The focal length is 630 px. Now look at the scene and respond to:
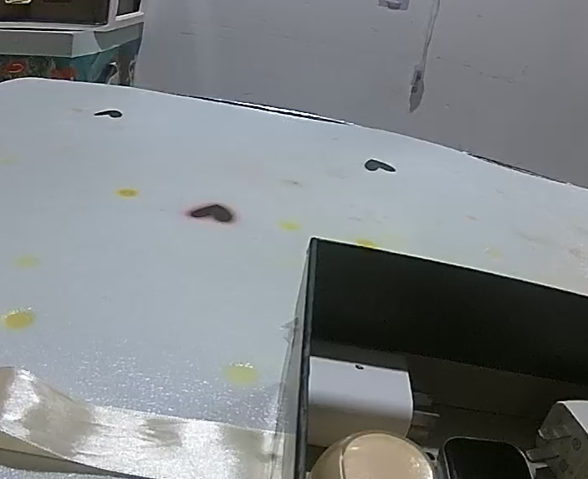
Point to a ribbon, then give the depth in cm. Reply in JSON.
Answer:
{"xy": [89, 430], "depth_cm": 21.6}

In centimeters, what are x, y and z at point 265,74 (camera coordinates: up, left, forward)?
(33.3, 5.6, 123.0)

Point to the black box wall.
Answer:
(298,418)

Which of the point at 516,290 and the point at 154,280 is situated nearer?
the point at 516,290

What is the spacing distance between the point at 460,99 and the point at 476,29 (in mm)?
146

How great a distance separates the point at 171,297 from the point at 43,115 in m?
0.330

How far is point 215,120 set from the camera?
0.598 m

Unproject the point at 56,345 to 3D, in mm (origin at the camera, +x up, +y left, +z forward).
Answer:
(-44, 106, 262)

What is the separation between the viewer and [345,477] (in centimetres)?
17.0

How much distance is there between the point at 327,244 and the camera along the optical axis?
0.238 meters

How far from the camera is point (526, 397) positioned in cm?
26.0

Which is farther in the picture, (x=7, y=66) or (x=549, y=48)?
(x=549, y=48)

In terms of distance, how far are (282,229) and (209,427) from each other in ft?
0.636

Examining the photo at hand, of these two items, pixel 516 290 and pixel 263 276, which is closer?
pixel 516 290

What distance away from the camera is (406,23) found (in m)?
1.156

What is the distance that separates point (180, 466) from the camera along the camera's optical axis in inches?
8.33

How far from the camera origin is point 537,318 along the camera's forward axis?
248 millimetres

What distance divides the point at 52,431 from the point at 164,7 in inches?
44.82

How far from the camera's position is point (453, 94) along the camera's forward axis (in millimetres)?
1197
